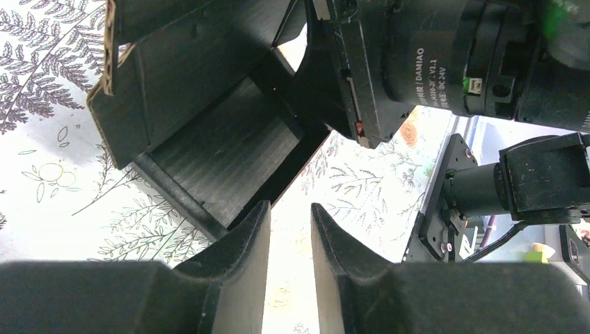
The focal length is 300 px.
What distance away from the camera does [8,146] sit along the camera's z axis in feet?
0.485

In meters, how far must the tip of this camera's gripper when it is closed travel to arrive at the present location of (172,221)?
0.086

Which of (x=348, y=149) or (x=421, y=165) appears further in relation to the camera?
(x=421, y=165)

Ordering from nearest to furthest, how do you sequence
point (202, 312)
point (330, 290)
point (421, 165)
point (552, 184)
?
1. point (202, 312)
2. point (330, 290)
3. point (552, 184)
4. point (421, 165)

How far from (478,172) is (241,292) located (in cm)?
37.2

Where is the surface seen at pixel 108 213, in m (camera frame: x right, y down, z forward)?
(-0.106, 0.024, 0.167)

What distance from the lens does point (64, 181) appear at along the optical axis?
158 mm

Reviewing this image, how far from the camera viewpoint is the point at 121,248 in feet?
0.549

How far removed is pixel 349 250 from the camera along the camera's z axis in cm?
8.7

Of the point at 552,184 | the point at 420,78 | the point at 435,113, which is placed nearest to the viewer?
the point at 420,78

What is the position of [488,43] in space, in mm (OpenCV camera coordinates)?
(69, -46, 107)

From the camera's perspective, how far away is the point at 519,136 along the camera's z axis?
60.8 centimetres

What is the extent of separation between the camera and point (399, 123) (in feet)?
0.558

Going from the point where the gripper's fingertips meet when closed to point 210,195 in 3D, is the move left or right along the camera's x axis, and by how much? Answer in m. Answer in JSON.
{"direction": "left", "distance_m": 0.057}

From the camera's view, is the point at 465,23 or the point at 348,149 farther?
the point at 348,149

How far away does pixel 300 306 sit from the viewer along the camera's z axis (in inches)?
9.04

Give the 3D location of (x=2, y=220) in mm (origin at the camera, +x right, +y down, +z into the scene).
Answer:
(-140, 24, 141)

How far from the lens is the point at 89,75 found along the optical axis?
17.6 centimetres

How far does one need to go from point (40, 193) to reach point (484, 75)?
0.211 m

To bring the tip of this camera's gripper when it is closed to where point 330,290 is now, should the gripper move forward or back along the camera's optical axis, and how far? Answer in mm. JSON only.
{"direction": "back", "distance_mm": 76}

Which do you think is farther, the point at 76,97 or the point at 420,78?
the point at 76,97

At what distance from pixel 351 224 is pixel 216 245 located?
0.209 m

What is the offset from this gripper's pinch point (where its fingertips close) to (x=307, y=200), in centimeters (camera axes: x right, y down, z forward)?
(1.1, 0.7, 10.7)

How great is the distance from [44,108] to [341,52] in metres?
0.160

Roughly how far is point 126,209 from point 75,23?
4.57 inches

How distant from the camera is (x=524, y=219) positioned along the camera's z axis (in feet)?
1.038

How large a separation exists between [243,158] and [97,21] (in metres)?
0.126
